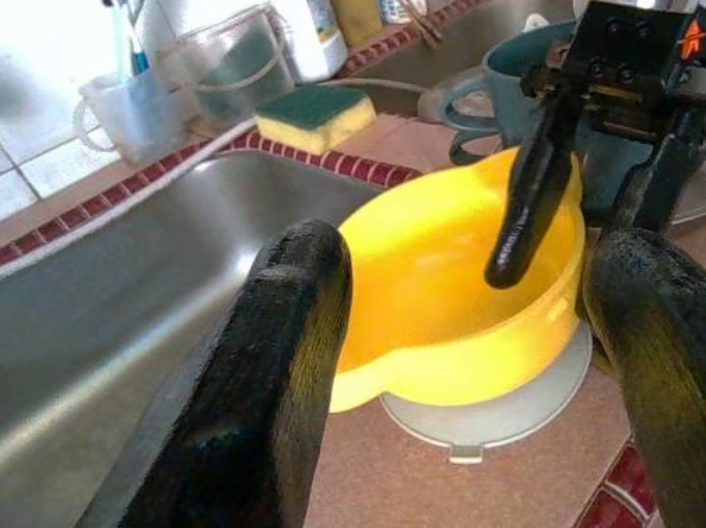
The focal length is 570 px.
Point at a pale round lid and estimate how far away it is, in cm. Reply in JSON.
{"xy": [466, 418], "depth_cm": 22.3}
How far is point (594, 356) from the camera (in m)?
0.238
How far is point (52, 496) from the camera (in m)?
0.443
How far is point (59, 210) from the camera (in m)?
0.511
